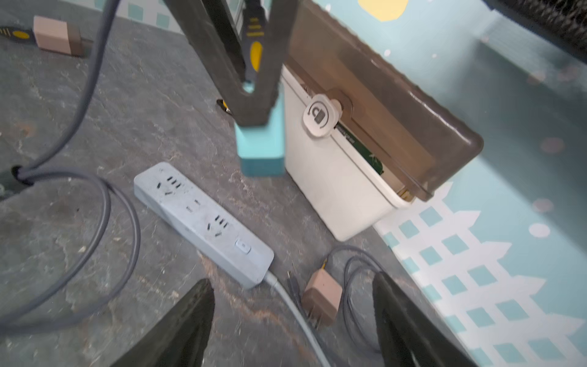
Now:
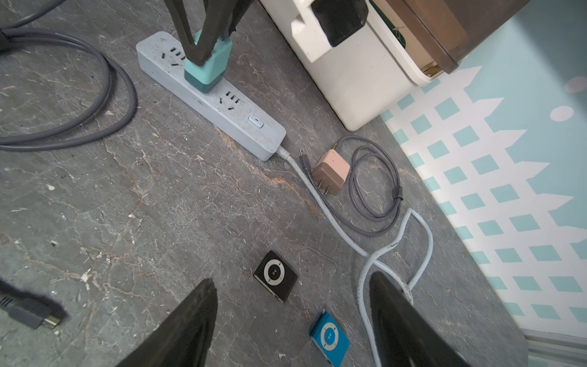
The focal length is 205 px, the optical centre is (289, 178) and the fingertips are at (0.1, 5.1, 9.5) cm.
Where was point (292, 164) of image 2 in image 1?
[279, 291]
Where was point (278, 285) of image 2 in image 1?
out of view
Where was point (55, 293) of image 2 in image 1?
out of view
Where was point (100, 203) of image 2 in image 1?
out of view
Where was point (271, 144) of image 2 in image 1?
[257, 273]
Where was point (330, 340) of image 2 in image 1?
out of view
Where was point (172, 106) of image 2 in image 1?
[155, 234]
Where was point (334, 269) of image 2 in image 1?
out of view
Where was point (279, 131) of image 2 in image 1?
[266, 255]
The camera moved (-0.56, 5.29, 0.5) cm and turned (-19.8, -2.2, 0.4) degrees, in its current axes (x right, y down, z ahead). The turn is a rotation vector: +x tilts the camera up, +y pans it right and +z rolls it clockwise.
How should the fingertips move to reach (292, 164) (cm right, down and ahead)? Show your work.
Same point in image 1: (279, 291)
Lens distortion: small, but non-square pixels can throw off triangulation
Depth by eye ≈ 26.8 cm
Right of the camera ≈ 0.4 cm
Down from the camera ≈ -1.6 cm
From the fingertips = (right, down, depth) − fingertips = (0.4, -1.6, 26.8) − (0.1, 5.1, 9.5) = (0.3, -6.7, 17.3) cm
Between the fingers? no
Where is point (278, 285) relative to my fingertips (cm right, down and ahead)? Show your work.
Same point in image 1: out of view, so can't triangulate
Depth by eye ≈ 20.6 cm
Right of the camera ≈ -1.1 cm
Down from the camera ≈ 10.1 cm
From the fingertips = (right, down, depth) − fingertips = (-1.1, 10.1, 20.6) − (0.1, 5.1, 9.5) = (-1.2, 5.0, 11.1) cm
Between the fingers? no
